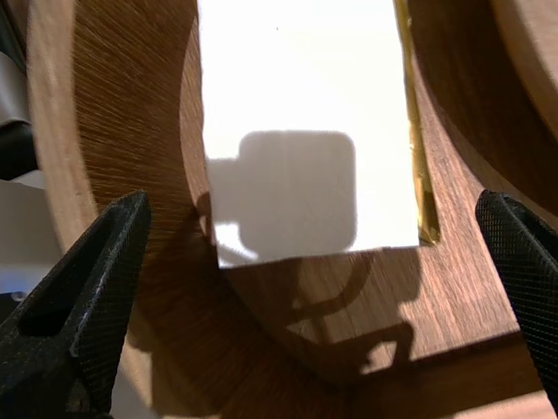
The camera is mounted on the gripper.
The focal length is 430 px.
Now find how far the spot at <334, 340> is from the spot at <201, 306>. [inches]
3.2in
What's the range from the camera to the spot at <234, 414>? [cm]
18.4cm
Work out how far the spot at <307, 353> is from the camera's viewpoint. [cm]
24.9cm
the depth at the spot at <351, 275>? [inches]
9.7in
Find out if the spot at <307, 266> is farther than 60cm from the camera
no
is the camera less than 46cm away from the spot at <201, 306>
yes
